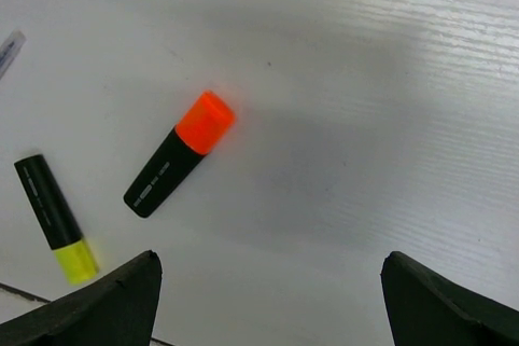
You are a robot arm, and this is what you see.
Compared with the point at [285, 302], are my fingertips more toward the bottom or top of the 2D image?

top

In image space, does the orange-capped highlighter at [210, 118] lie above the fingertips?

yes

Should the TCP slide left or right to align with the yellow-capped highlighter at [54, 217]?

left

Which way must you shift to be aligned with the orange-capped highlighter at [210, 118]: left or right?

left

